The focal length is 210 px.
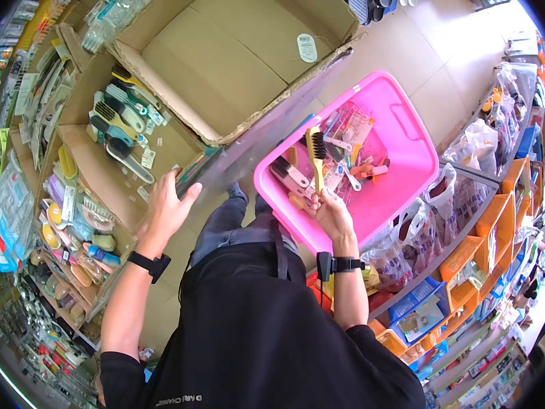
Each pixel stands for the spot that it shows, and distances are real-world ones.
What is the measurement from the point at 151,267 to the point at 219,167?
0.309m

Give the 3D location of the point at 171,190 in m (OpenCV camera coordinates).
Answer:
(-0.198, -0.028, 0.377)

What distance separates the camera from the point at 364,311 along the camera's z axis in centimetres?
38.7

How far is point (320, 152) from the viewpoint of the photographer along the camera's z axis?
0.407 m

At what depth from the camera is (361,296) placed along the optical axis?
1.322 feet

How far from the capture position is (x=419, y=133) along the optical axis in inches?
20.50

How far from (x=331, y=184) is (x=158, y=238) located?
2.035 ft

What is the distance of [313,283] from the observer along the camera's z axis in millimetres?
1158

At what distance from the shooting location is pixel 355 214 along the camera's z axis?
741 mm

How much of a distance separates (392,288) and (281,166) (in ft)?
3.795

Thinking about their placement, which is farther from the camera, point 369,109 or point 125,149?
point 369,109

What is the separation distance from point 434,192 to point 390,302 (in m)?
0.716

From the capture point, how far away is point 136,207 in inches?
19.37

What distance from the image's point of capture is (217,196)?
1108 mm

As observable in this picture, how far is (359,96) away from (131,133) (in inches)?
31.14

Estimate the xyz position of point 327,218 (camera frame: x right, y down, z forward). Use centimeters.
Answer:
(13.2, 3.4, 49.5)

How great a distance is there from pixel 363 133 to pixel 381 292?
3.509 feet

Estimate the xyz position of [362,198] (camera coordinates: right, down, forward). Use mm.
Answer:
(345, -23, 752)

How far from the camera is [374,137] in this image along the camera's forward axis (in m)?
0.775

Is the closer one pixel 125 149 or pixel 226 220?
pixel 125 149

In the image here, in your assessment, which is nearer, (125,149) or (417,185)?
(125,149)
